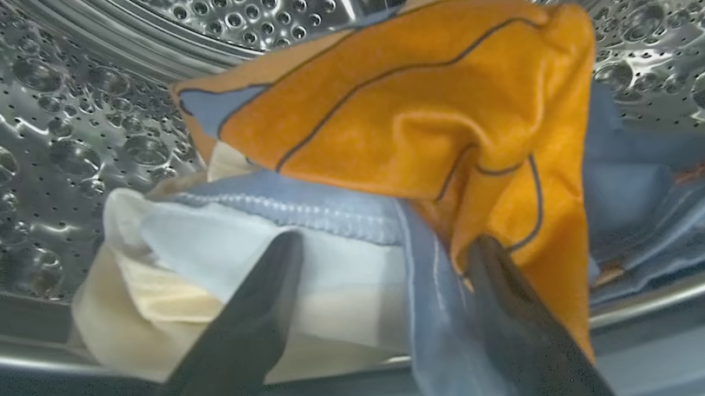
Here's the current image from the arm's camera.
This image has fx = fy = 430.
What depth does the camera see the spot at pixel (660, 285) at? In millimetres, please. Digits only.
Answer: 101
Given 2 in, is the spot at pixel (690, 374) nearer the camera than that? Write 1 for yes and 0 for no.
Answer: 0
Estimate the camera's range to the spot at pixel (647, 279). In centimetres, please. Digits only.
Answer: 10.4
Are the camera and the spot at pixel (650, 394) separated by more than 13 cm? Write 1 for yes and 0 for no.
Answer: 0
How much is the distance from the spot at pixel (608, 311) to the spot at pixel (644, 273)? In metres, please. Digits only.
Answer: 0.014
